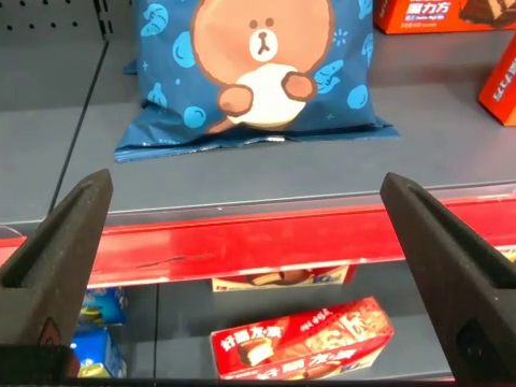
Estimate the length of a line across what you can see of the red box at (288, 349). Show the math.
True size ≈ 24.8 cm
Edge pixels: (215, 366), (391, 327)
Size in pixels = √((391 - 215)² + (366 - 327)²) = 180 px
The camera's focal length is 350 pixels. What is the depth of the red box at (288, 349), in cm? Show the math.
Distance from the camera = focal length × true size / size in pixels = 350 × 24.8 / 180 = 48.2 cm
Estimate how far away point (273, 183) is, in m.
0.239
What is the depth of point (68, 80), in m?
0.357
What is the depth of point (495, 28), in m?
0.415
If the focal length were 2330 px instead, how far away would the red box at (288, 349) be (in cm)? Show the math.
Distance from the camera = focal length × true size / size in pixels = 2330 × 24.8 / 180 = 321.0 cm
